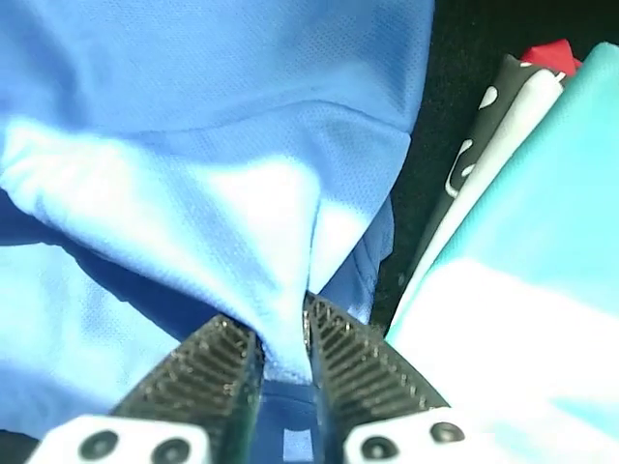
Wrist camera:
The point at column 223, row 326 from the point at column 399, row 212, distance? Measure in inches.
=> 5.0 inches
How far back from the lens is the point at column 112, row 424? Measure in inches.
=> 3.0 inches
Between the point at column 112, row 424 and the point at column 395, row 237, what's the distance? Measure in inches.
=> 6.3 inches
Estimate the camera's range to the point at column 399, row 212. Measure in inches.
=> 8.4 inches
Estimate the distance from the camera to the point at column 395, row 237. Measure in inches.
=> 8.4 inches
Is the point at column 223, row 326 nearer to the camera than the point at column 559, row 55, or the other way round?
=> The point at column 223, row 326
